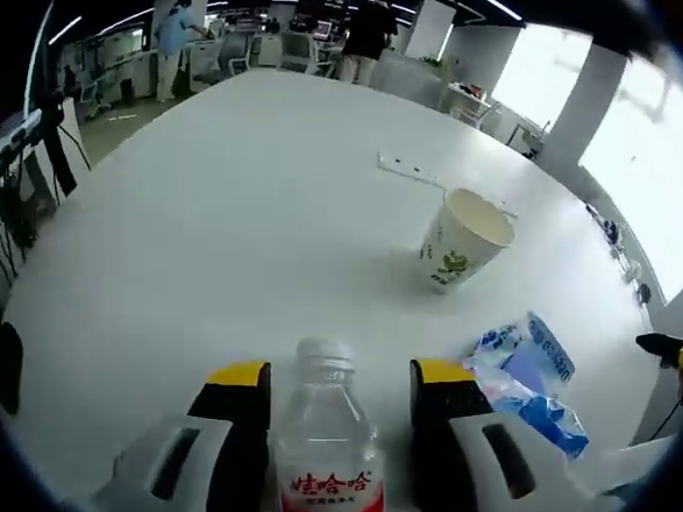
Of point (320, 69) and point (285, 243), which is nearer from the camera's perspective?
point (285, 243)

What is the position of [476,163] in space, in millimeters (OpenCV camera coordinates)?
(316, -216, 484)

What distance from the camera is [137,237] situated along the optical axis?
17.8 cm

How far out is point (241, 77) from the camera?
1.887ft

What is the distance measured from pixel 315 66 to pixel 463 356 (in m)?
2.791

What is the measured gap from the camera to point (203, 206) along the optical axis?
0.724 feet

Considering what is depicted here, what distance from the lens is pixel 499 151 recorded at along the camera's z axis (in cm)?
66.0

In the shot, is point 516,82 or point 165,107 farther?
point 516,82

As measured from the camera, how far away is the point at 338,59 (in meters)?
2.118

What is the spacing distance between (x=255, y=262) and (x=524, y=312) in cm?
30.0

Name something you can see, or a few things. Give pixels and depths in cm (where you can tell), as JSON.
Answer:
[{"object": "green motif", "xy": [455, 262], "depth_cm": 18.3}, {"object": "red-and-white label", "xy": [332, 504]}, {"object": "broad white table", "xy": [228, 187], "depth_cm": 24.6}]

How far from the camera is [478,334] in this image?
199 mm

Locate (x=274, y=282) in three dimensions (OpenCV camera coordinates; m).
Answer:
(-0.054, 0.021, 0.190)

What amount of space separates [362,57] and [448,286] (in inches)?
103.31

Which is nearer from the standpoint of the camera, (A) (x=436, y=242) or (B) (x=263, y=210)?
(A) (x=436, y=242)

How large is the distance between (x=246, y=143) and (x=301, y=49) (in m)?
2.445

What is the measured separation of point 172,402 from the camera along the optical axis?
0.112 metres

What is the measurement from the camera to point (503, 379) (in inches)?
5.57
